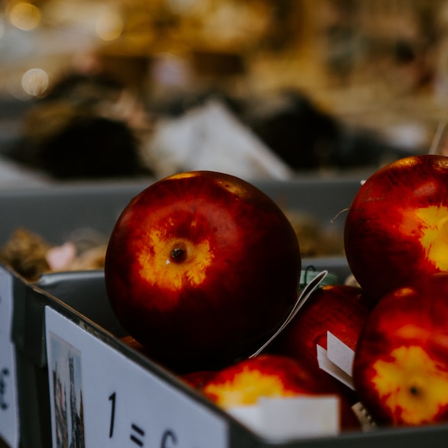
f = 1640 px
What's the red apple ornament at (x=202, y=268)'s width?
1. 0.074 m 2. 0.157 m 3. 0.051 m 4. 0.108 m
1.
